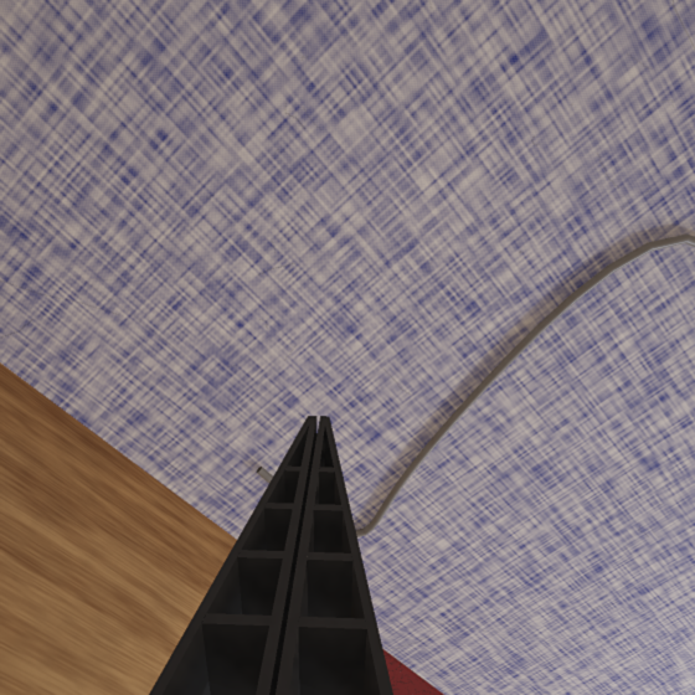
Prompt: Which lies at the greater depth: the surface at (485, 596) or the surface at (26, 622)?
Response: surface at (26, 622)

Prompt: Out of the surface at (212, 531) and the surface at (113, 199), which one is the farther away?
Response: surface at (212, 531)

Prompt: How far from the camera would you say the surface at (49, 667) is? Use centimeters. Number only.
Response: 47.0

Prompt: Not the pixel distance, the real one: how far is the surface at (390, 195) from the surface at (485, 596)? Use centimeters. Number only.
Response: 23.7

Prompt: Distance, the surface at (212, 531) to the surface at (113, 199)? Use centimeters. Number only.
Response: 69.1

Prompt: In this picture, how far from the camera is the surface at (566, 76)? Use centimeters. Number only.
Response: 17.8

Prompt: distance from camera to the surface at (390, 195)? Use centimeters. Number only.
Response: 19.2

